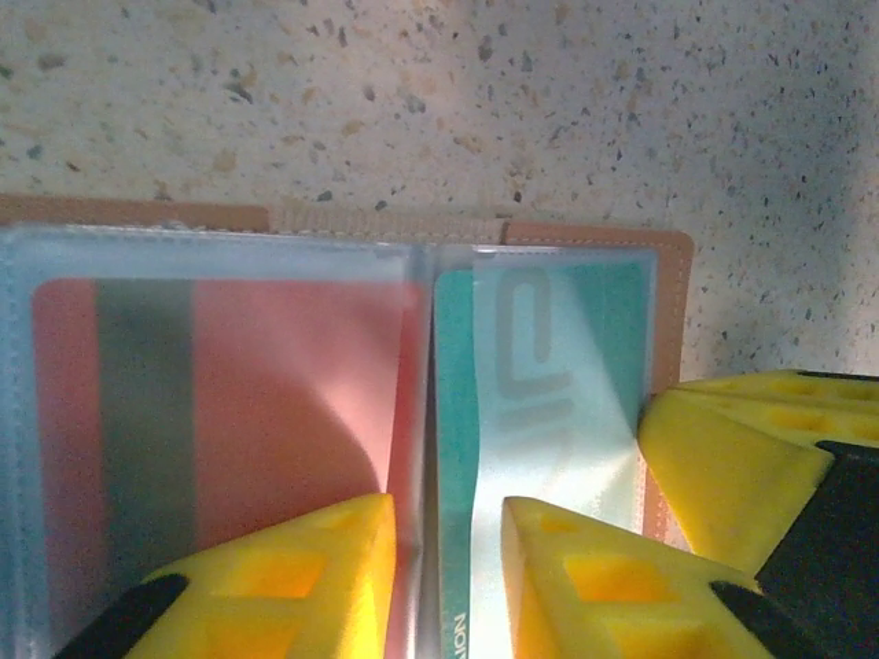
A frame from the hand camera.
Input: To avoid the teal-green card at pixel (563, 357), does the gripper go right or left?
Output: left
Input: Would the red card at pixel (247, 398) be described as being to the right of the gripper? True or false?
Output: false
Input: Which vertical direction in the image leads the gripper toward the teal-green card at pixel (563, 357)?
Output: up
